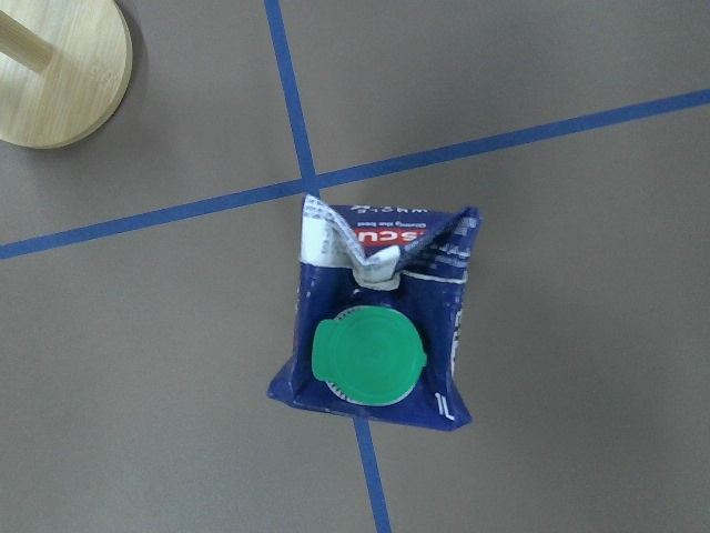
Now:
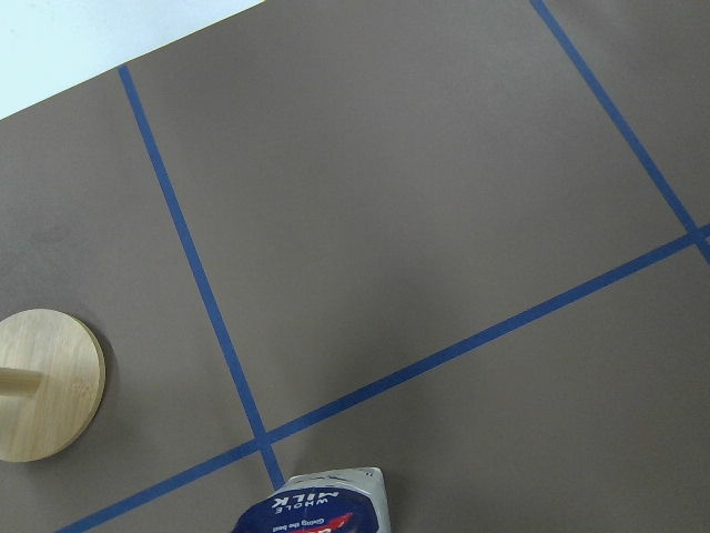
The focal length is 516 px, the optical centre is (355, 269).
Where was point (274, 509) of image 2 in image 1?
[354, 210]
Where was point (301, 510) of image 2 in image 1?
[393, 213]
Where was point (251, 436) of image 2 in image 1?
[297, 176]
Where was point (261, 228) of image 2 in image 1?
out of view
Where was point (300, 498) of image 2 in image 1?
[387, 207]
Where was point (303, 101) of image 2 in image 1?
out of view
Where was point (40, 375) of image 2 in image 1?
[52, 47]
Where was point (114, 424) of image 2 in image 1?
[137, 128]
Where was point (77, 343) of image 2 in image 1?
[101, 17]
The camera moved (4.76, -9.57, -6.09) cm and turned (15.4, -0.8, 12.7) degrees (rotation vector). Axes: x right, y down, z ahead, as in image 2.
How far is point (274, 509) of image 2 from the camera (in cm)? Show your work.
Match in image 1: (354, 210)
Lens distortion: small
With the camera's turn undone = (354, 210) rotated by (-15.4, 0.8, -12.7) degrees = (364, 349)
Disparity in y = 349 − 509 = -160 px
Pixels from centre = 349 − 269 = 80 px
Depth = (focal length × move down − pixels from centre × move ahead) ÷ disparity = (516 × (-9.57) − 80 × (-6.09)) ÷ (-160) = (-4938.12 − (-487.2)) ÷ (-160) = -4450.92 ÷ (-160) = 27.8 cm
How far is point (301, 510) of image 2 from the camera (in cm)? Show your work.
Match in image 1: (393, 213)
Lens distortion: small
With the camera's turn undone = (393, 213) rotated by (-15.4, 0.8, -12.7) degrees = (403, 344)
Disparity in y = 344 − 510 = -166 px
Pixels from centre = 344 − 269 = 75 px
Depth = (focal length × move down − pixels from centre × move ahead) ÷ disparity = (516 × (-9.57) − 75 × (-6.09)) ÷ (-166) = (-4938.12 − (-456.75)) ÷ (-166) = -4481.37 ÷ (-166) = 27.0 cm
